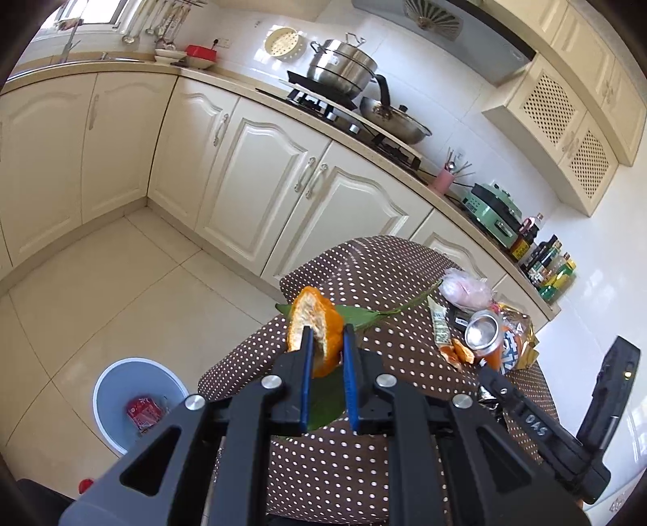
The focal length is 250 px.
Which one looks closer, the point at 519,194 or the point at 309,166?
the point at 309,166

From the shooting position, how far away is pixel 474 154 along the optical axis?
106.5 centimetres

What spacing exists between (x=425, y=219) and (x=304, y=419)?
0.831m

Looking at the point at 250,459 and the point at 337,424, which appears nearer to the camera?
the point at 250,459

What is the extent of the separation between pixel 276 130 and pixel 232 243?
0.531 meters

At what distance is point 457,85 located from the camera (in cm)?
90.9

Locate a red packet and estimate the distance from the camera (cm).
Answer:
(144,411), 47.6 cm

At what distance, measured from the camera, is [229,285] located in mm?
1082

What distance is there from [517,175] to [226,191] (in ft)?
4.987

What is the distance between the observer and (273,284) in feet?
3.591

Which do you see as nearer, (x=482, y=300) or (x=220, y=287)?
(x=482, y=300)

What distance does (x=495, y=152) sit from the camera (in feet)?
3.336

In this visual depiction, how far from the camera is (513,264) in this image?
824 millimetres

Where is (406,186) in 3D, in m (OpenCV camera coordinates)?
(0.264, -0.276, 0.754)

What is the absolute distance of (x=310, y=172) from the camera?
817mm

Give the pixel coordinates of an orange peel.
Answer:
(317, 329)

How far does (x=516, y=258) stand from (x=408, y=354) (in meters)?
1.172

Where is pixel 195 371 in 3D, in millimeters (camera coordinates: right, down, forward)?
(-447, 345, 717)

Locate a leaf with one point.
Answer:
(324, 401)

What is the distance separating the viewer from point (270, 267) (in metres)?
1.055
